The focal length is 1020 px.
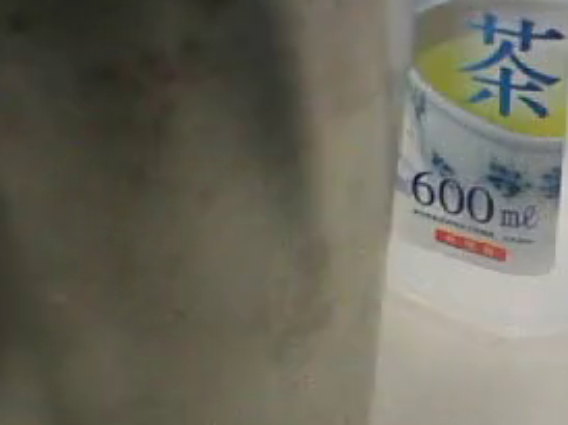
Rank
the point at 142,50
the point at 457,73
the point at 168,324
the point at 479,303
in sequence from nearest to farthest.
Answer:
the point at 142,50
the point at 168,324
the point at 457,73
the point at 479,303

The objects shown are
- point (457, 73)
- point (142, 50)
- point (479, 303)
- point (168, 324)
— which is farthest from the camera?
point (479, 303)

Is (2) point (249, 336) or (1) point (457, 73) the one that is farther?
(1) point (457, 73)

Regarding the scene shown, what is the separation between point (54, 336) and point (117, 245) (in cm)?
1.4

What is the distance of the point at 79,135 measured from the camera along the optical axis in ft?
0.282

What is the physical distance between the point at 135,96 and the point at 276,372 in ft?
0.137

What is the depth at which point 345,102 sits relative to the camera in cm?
9.6

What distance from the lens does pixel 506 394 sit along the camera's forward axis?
0.710 feet

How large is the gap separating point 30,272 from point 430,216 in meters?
0.135

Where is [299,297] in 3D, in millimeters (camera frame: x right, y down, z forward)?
(2, 9, 109)

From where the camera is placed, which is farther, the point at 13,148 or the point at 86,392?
the point at 86,392

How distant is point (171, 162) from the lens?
90 mm

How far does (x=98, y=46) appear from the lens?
81 millimetres

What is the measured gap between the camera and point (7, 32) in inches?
3.11

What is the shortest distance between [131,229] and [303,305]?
2.4 cm

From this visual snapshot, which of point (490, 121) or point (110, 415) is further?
point (490, 121)

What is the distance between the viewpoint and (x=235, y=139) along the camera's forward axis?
0.298ft

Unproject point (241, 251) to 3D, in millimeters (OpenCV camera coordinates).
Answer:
(-4, 4, 100)

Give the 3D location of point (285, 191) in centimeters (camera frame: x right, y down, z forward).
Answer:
(0.0, -0.2, 9.8)

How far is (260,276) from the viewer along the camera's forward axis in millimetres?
103

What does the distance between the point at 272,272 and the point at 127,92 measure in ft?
0.092

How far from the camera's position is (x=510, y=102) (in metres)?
0.190
